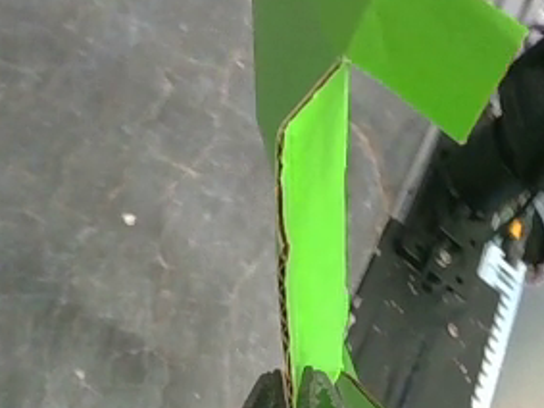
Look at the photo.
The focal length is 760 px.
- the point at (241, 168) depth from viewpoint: 50.4cm
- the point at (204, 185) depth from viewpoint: 48.3cm
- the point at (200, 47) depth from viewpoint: 53.2cm
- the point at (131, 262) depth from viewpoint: 43.5cm
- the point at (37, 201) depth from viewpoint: 42.2cm
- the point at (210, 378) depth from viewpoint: 42.8cm
